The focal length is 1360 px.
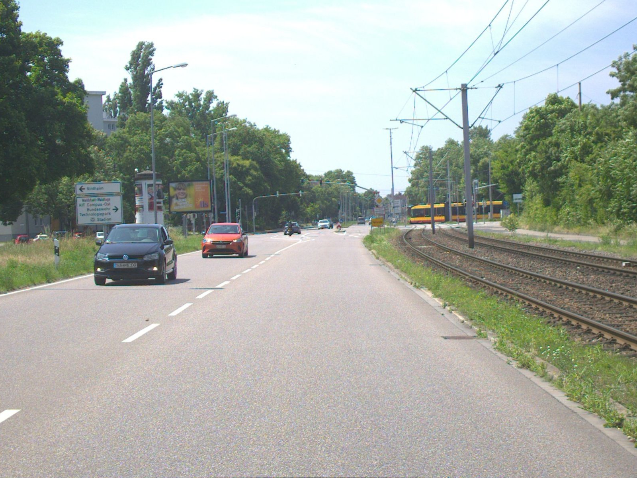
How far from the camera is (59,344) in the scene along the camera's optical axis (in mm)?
16810

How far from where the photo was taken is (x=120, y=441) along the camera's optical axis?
9.36 metres

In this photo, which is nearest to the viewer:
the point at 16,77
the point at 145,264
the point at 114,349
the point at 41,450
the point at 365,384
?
the point at 41,450

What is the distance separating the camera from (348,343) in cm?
1700

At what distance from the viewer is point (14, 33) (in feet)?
240

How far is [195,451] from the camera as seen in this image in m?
8.92

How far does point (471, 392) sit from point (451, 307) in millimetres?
11573

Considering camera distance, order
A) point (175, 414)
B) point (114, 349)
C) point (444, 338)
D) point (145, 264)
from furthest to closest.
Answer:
point (145, 264) → point (444, 338) → point (114, 349) → point (175, 414)

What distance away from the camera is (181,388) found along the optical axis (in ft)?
40.3

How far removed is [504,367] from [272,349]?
3.18m

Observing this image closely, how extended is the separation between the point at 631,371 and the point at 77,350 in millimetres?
6579

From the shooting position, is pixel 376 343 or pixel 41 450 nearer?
pixel 41 450

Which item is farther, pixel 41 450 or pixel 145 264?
pixel 145 264

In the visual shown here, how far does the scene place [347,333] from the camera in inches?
722

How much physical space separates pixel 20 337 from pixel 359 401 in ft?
26.0

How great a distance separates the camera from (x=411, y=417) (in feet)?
34.7

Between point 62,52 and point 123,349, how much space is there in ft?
215

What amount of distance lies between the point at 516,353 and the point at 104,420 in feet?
20.2

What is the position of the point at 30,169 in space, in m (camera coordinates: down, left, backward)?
(-3.61, 15.07, -71.23)

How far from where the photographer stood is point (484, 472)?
830 centimetres

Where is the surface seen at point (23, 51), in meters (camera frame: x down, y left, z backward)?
(-10.08, 15.99, -73.76)

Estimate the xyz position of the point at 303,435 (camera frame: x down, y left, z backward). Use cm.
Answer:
(140, 11, -976)
